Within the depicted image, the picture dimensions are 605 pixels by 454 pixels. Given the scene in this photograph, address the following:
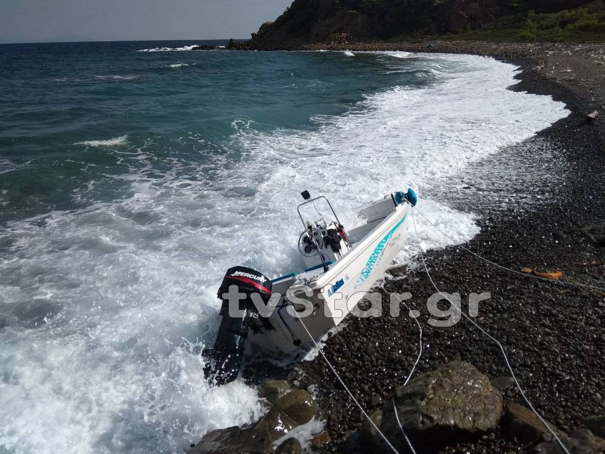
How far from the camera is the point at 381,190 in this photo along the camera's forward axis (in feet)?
33.0

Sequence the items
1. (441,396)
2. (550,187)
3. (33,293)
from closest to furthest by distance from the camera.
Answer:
(441,396) → (33,293) → (550,187)

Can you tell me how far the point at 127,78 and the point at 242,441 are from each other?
1428 inches

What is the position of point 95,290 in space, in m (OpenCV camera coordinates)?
(-3.64, 1.11, 6.70)

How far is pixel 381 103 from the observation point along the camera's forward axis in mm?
21550

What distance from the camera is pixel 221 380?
4.85 meters

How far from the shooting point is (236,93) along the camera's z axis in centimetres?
2503

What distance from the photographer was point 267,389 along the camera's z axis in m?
4.83

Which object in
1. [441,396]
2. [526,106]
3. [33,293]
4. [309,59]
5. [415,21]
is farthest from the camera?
[415,21]

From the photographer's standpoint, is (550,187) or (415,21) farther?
(415,21)

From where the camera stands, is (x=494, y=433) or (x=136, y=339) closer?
(x=494, y=433)

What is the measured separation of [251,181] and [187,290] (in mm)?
5262

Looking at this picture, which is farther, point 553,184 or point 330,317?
point 553,184

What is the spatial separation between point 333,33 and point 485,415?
78.9 m

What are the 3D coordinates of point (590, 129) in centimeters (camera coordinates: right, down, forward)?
(961, -323, 1279)

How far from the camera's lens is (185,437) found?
4409mm

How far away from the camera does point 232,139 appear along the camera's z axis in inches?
612

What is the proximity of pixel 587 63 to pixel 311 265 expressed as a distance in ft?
89.6

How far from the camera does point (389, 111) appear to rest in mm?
19217

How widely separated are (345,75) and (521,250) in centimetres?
3019

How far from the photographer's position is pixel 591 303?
18.7 feet

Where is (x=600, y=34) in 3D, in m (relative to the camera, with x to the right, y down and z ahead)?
(27.70, -17.90, 35.77)

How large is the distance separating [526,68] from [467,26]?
37323 mm
